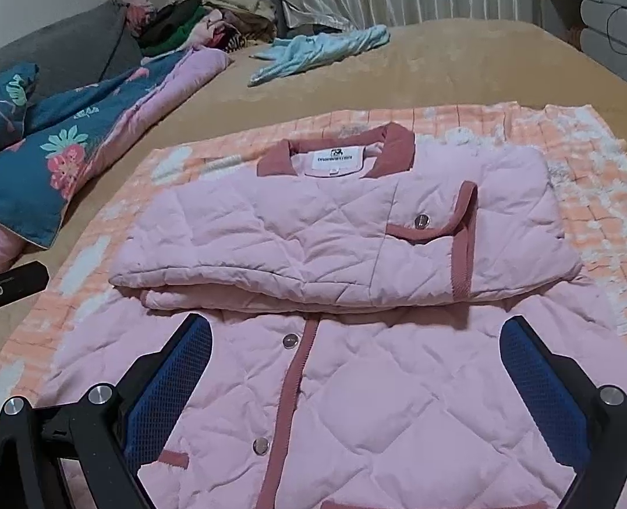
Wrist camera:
**Can you tell how far the jacket at (388, 397) is from the camera? Answer in a sentence.**
It's roughly 24 cm from the lens.

**Which lies at the greater depth: the surface at (346, 432) or the surface at (199, 243)? Answer in a sentence.**
It would be the surface at (199, 243).

**How far away does the surface at (67, 278) sit from the point where this was shot? Tell me briefly.**
Estimated at 53 cm.

**Calculate the distance from the jacket at (388, 397) to the surface at (186, 333). Answer in a sentence.**
It's about 18 cm.

**How far into the scene is the surface at (336, 240), counting from the camera? Tell me briefly.**
33 cm.

**What is the direct line distance between the surface at (199, 243) and the surface at (67, 278)? Tell me briefly.**
~36 cm

**What depth would a depth sensor at the camera report for the surface at (399, 100)? Answer in a sentence.**
I'd say 68 cm.

**Give me the range from the camera to the surface at (186, 333). Tell me briefly.**
10 cm or so.

